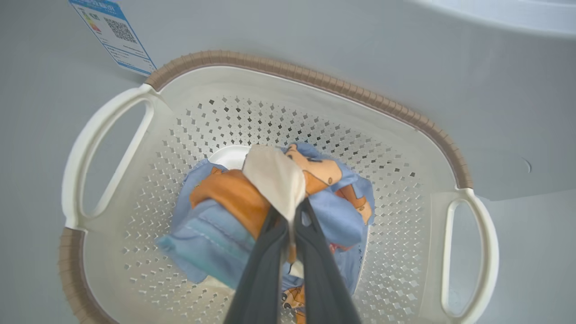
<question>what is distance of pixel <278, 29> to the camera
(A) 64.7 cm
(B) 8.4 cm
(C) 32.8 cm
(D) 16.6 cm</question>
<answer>D</answer>
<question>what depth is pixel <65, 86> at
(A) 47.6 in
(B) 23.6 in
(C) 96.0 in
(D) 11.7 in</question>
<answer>D</answer>
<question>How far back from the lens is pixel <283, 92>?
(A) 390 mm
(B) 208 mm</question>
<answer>B</answer>
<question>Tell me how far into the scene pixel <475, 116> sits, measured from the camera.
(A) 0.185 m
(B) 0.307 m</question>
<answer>A</answer>
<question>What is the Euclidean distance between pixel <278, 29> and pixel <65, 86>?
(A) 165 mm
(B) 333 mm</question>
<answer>B</answer>
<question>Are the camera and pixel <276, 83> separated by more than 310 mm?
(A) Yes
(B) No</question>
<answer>B</answer>
